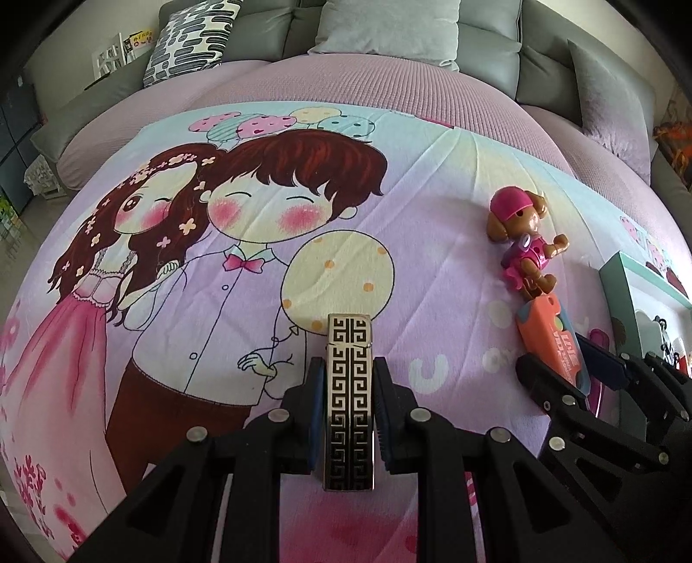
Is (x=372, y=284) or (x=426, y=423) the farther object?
(x=372, y=284)

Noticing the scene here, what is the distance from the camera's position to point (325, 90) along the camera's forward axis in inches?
12.62

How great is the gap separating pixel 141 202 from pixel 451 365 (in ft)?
0.864

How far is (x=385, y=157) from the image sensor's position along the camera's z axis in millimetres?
198

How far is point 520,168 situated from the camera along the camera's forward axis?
0.218 m

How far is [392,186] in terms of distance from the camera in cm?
18.0

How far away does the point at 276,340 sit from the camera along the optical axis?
12.8cm

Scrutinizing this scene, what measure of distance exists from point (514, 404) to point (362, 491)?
9.1 centimetres

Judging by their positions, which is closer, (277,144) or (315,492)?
(315,492)

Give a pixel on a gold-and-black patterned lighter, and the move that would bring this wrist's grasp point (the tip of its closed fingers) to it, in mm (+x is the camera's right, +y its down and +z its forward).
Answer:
(349, 346), offset (2, -14, -17)

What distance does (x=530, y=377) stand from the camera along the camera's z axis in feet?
0.372

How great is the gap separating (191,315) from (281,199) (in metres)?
0.096

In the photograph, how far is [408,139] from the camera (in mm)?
221

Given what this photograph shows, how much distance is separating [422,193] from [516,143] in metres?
0.272

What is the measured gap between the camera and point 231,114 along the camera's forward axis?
0.251 m

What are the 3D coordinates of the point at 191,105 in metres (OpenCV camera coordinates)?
(-0.308, -0.388, 0.363)

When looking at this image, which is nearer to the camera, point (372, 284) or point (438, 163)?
point (372, 284)

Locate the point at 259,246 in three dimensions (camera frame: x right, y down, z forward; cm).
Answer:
(-5.2, -3.2, 15.4)
